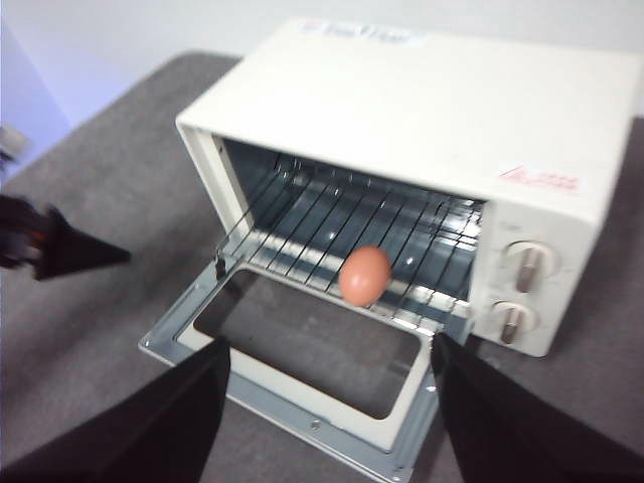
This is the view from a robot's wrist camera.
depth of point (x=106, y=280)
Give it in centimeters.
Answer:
58 cm
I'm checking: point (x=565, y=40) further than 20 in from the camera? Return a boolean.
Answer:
True
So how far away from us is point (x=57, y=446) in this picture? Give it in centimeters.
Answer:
7 cm
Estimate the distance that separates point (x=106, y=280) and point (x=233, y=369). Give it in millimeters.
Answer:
231 mm
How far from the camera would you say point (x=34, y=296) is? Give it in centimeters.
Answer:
58 cm
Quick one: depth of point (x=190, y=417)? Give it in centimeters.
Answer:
9 cm
